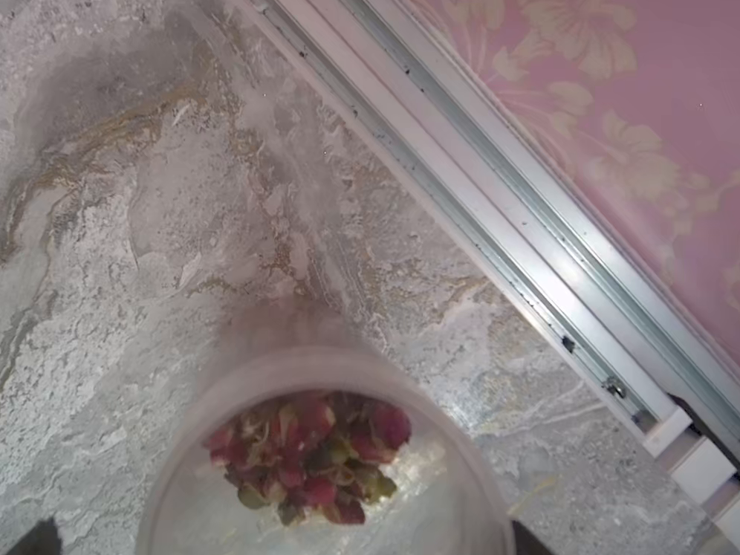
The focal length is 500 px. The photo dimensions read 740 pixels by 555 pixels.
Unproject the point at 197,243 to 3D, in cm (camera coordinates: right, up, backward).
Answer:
(-7.1, 1.3, -19.4)

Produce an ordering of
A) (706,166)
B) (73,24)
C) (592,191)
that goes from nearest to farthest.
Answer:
(73,24) < (706,166) < (592,191)

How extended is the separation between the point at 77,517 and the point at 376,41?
0.233 meters

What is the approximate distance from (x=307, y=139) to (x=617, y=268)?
0.510 feet

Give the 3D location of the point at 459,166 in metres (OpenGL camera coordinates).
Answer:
(0.037, 0.046, -0.232)

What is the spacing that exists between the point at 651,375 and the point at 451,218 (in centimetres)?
11.9

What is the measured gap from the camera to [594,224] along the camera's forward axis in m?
0.258

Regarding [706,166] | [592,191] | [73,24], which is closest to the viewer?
[73,24]

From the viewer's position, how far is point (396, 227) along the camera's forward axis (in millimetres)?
209

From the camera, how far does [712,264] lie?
24.5cm

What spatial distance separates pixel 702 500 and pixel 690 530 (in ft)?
0.084

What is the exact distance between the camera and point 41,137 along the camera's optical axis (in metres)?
0.178

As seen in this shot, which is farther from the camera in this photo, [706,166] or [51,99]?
[706,166]

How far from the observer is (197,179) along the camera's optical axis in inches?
7.56

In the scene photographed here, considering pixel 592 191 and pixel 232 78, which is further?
pixel 592 191

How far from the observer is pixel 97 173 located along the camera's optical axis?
18.4cm

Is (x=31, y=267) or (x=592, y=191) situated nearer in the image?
(x=31, y=267)

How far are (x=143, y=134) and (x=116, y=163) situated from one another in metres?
0.016

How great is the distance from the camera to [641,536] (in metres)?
0.238

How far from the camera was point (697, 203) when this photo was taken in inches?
8.73

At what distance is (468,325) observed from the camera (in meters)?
0.218

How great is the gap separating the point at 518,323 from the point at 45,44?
21.9 cm

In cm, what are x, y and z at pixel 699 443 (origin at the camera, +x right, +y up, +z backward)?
(14.4, -6.9, -26.2)
